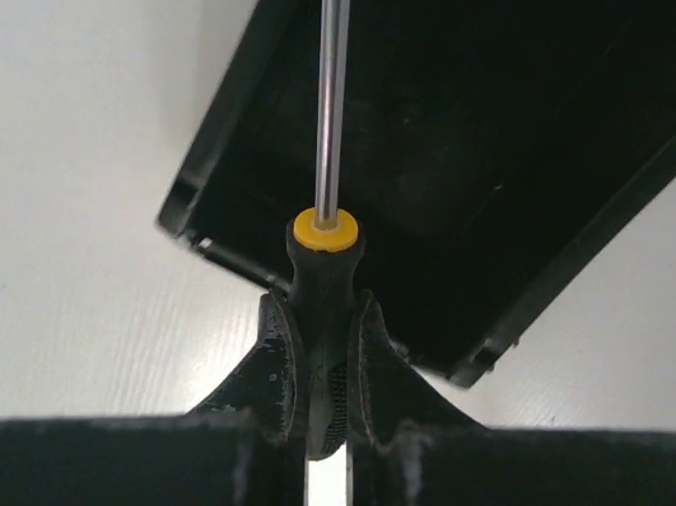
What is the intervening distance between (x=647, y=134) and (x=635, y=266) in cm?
11.2

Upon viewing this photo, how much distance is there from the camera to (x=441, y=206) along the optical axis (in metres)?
0.242

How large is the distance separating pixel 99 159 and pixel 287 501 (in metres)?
0.238

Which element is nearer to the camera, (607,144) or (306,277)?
(306,277)

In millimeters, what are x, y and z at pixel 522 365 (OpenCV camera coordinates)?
(95, 58, 285)

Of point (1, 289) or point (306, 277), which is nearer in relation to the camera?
point (306, 277)

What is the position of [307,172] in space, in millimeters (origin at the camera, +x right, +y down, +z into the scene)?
(-14, -36, 242)

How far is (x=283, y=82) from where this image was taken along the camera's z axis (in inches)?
8.67

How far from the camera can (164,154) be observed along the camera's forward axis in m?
0.249

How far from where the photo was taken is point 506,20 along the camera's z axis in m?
0.201

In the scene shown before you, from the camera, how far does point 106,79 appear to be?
234 millimetres

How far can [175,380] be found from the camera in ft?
1.062

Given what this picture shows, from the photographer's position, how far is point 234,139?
0.171 metres

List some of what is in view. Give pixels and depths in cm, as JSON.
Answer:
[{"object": "bin", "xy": [556, 90], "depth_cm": 21.1}, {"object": "screwdriver", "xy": [325, 244], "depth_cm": 11.9}]

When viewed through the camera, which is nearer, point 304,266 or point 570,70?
point 304,266

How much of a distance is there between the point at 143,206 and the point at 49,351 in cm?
12.7

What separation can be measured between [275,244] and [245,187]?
1.16 inches

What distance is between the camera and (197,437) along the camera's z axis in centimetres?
3.4
